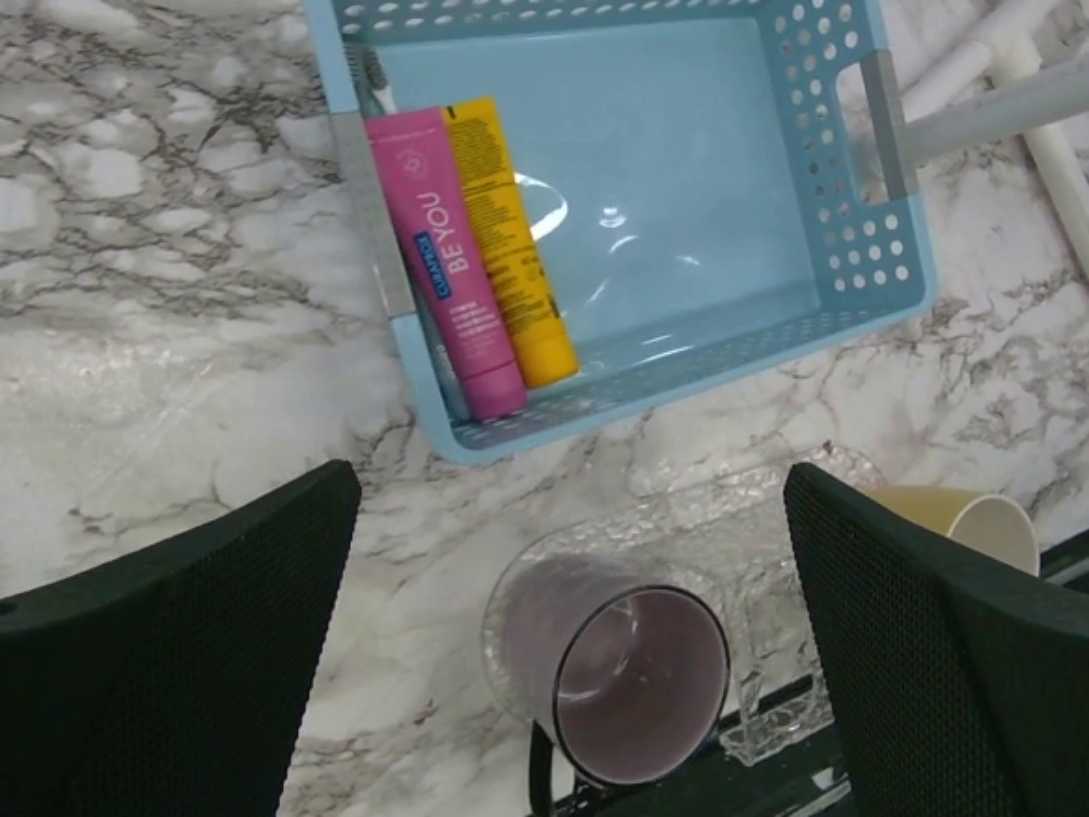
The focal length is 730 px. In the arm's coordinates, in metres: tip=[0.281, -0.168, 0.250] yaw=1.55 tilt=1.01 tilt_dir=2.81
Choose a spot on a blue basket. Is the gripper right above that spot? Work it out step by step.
Blue basket: pixel (661, 68)
Going straight down, the gripper lands at: (378, 449)
Error right in the picture: about 0.153 m
Error up in the picture: about 0.221 m
Picture right, in the arm's axes = (cos(yaw), sin(yaw)) = (cos(1.55), sin(1.55)) = (0.021, 1.000)
Picture up, in the arm's axes = (-sin(yaw), cos(yaw)) = (-1.000, 0.021)
Move = error right * picture right + error up * picture up = 0.153 * (0.021, 1.000) + 0.221 * (-1.000, 0.021) = (-0.218, 0.158) m
New position = tip + move = (0.281, -0.168) + (-0.218, 0.158) = (0.063, -0.010) m
Length of the move = sqrt((-0.218)^2 + 0.158^2) = 0.269 m
Lined up (within 0.02 m)? 0.269 >= 0.02, so no
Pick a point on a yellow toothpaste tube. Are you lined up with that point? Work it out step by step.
Yellow toothpaste tube: pixel (545, 353)
Going straight down, the gripper lands at: (378, 449)
Error right in the picture: about 0.074 m
Error up in the picture: about 0.048 m
Picture right, in the arm's axes = (cos(yaw), sin(yaw)) = (cos(1.55), sin(1.55)) = (0.021, 1.000)
Picture up, in the arm's axes = (-sin(yaw), cos(yaw)) = (-1.000, 0.021)
Move = error right * picture right + error up * picture up = 0.074 * (0.021, 1.000) + 0.048 * (-1.000, 0.021) = (-0.046, 0.075) m
New position = tip + move = (0.281, -0.168) + (-0.046, 0.075) = (0.235, -0.093) m
Length of the move = sqrt((-0.046)^2 + 0.075^2) = 0.088 m
Lined up (within 0.02 m)? 0.088 >= 0.02, so no
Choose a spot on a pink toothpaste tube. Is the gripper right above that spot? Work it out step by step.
Pink toothpaste tube: pixel (413, 144)
Going straight down, the gripper lands at: (378, 449)
Error right in the picture: about 0.007 m
Error up in the picture: about 0.143 m
Picture right, in the arm's axes = (cos(yaw), sin(yaw)) = (cos(1.55), sin(1.55)) = (0.021, 1.000)
Picture up, in the arm's axes = (-sin(yaw), cos(yaw)) = (-1.000, 0.021)
Move = error right * picture right + error up * picture up = 0.007 * (0.021, 1.000) + 0.143 * (-1.000, 0.021) = (-0.143, 0.010) m
New position = tip + move = (0.281, -0.168) + (-0.143, 0.010) = (0.138, -0.158) m
Length of the move = sqrt((-0.143)^2 + 0.010^2) = 0.143 m
Lined up (within 0.02 m)? 0.143 >= 0.02, so no
